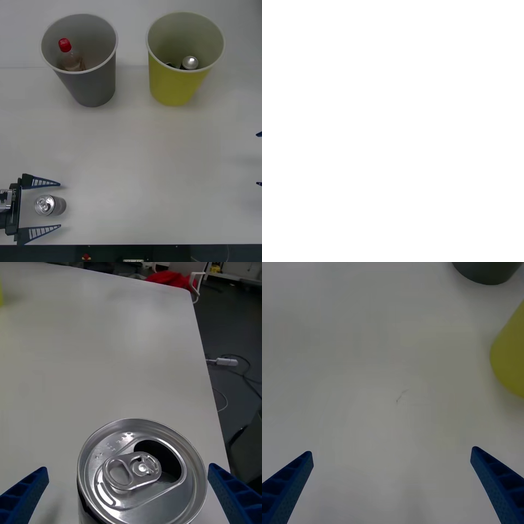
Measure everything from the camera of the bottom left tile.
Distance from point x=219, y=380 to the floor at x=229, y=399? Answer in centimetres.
I get 27.0 cm.
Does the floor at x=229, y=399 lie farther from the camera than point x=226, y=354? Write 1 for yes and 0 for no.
0
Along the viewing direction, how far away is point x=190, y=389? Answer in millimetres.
The camera is 318 mm from point x=190, y=389.
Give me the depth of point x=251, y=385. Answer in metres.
Looks like 1.917 m.
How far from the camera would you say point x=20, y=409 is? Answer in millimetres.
Estimated at 237 mm.
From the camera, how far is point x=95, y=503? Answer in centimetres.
7.2 cm, roughly.
